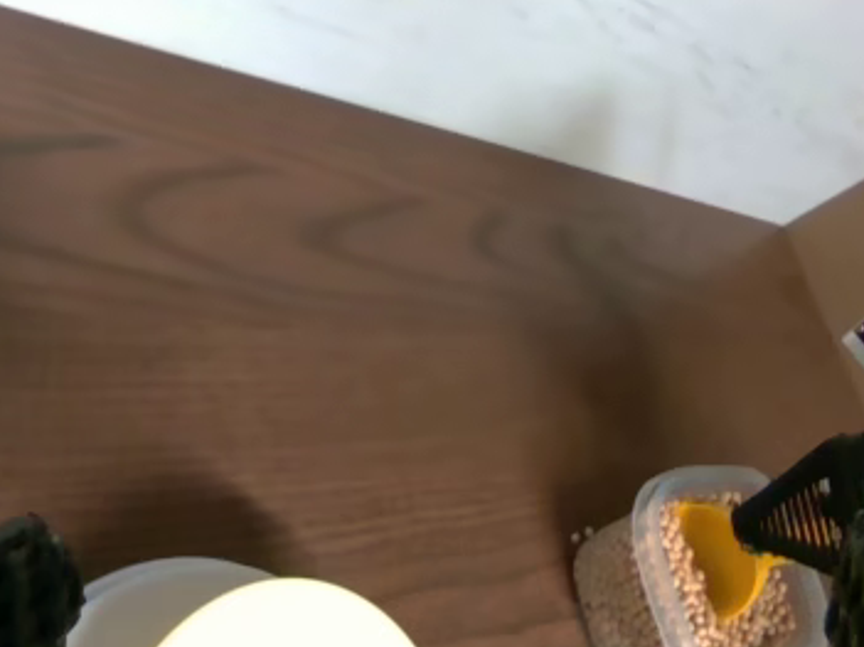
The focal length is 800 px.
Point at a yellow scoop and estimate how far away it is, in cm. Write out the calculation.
Pixel: (722, 586)
Opposite edges: (680, 524), (758, 595)
Apparent span = sqrt((758 - 680)^2 + (595 - 524)^2) = 105 px
Physical span: about 5.8 cm
Distance from the camera = focal length * physical span / apparent span = 800 * 5.8 / 105 = 44.2 cm
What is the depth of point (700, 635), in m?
0.408
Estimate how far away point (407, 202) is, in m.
0.512
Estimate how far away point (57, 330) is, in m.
0.324
